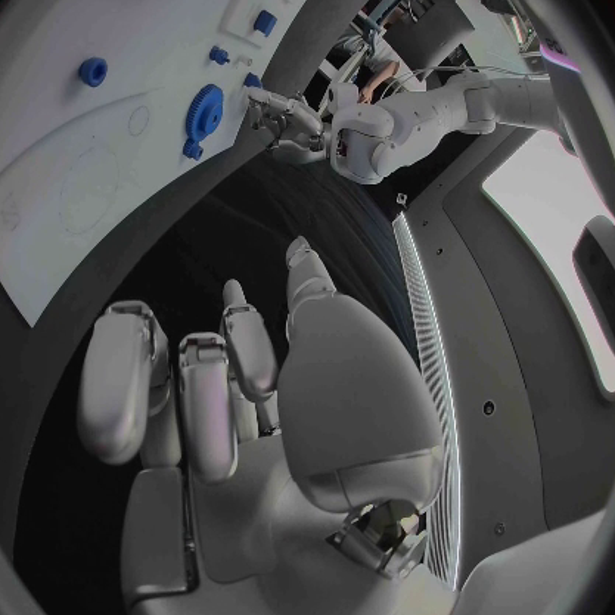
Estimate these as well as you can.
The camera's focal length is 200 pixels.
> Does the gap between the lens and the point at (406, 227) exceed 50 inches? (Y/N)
Y
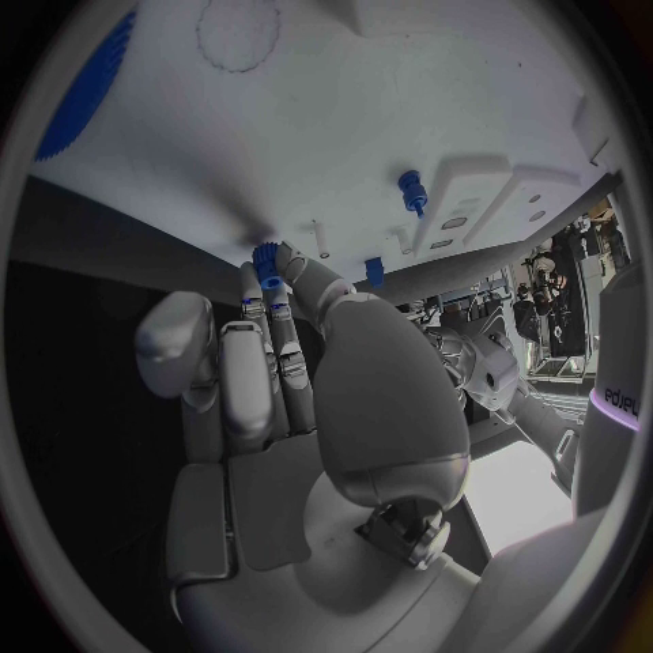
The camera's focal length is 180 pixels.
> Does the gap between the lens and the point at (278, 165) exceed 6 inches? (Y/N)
N
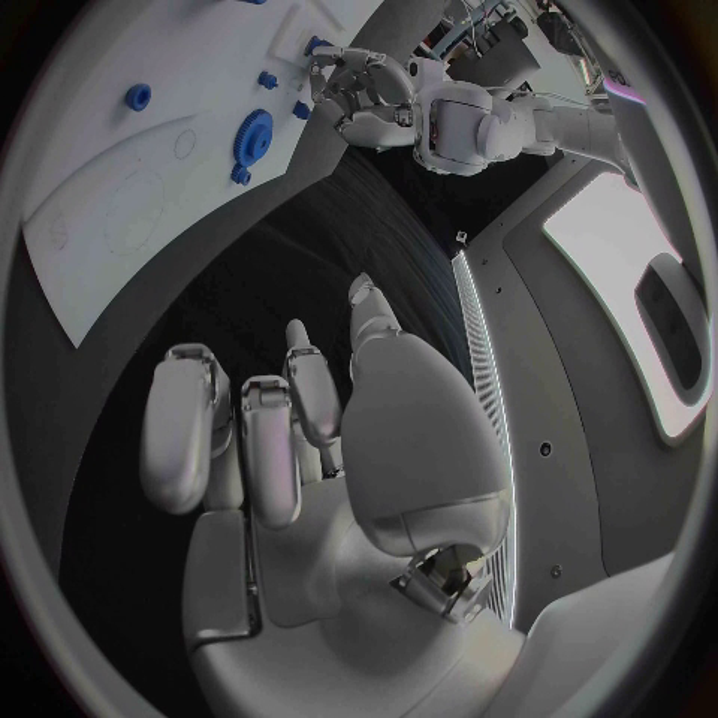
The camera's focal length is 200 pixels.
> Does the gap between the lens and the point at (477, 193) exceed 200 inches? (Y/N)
N
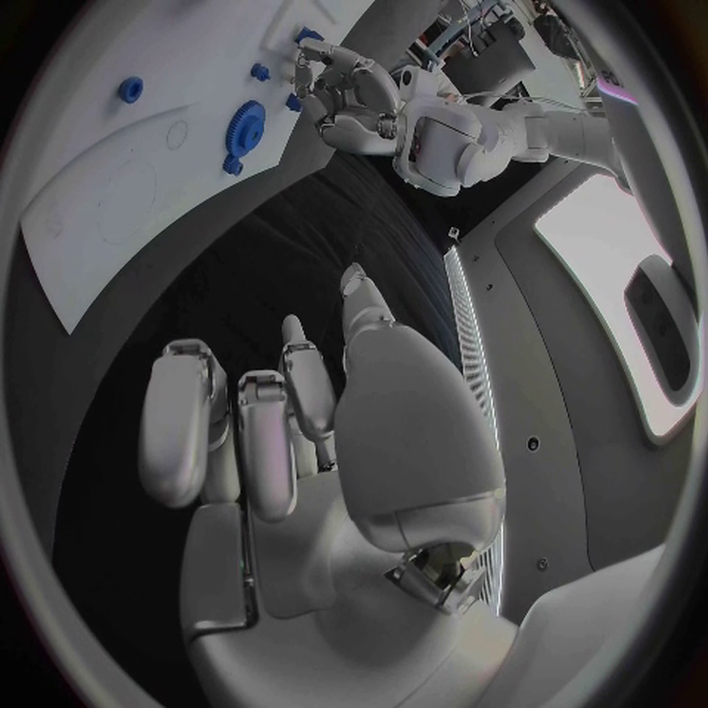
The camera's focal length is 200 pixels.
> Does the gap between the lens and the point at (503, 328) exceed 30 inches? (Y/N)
Y
